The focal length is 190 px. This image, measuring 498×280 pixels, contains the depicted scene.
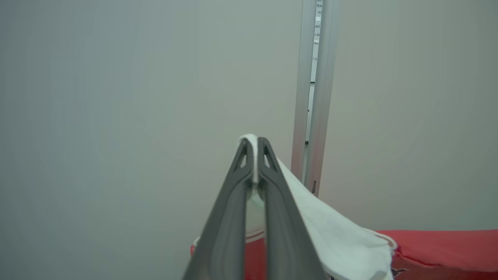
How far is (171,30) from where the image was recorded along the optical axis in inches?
14.67

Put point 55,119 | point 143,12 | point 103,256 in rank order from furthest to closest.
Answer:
point 103,256
point 55,119
point 143,12

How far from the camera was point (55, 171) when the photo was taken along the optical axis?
43.8 centimetres

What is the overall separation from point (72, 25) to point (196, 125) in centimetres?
32.0

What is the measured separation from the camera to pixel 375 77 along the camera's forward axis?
414mm

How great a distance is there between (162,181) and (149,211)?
0.310 feet

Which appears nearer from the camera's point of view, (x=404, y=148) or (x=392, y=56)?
(x=392, y=56)

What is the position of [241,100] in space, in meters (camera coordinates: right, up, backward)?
(-0.018, 0.069, -0.412)

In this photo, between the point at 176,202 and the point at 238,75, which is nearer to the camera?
the point at 238,75

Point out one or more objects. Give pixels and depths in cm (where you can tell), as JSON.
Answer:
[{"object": "pale wall", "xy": [116, 97], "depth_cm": 40.0}, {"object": "metal post", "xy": [324, 97], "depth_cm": 41.7}, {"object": "garment", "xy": [342, 241]}]

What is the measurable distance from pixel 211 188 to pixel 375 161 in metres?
0.408

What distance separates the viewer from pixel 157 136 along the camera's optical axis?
0.426 m

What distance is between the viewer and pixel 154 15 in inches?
14.41

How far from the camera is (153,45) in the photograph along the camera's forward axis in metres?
0.377

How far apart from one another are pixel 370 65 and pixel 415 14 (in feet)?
0.461

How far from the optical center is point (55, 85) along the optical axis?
1.270 feet

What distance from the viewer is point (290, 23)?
38.0 centimetres

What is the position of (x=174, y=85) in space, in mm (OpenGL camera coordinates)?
(-160, 99, -398)
